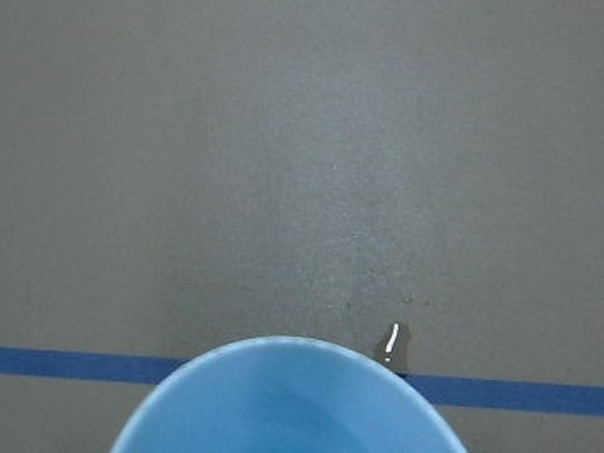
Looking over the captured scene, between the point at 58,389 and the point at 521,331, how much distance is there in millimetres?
164

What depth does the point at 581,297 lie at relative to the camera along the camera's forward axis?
28.6 cm

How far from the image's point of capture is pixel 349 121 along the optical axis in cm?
32.8

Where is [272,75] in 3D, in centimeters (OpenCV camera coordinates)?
(-1.3, -6.8, 34.1)

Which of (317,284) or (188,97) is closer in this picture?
(317,284)

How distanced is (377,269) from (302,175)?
0.168 ft

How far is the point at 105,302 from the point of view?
283mm

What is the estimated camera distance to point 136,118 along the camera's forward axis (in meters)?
0.328

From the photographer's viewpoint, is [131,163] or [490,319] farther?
[131,163]

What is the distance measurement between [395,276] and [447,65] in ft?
0.356

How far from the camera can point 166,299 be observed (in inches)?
11.17

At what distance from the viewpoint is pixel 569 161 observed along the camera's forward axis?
0.317 metres

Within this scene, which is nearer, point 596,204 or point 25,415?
point 25,415

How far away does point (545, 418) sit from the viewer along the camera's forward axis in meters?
0.263

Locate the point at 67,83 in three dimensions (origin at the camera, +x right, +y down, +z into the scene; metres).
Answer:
(-0.107, -0.065, 0.339)

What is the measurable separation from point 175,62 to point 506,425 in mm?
206

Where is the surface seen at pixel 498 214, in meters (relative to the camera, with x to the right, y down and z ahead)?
(0.075, -0.005, 0.304)

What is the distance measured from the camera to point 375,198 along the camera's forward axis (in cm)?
30.7

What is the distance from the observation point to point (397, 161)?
0.317 metres

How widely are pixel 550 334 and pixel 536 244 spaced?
0.036 m

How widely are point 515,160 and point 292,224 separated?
9.4cm

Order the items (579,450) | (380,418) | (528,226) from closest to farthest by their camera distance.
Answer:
1. (380,418)
2. (579,450)
3. (528,226)

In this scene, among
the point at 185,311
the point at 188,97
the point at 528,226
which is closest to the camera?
the point at 185,311
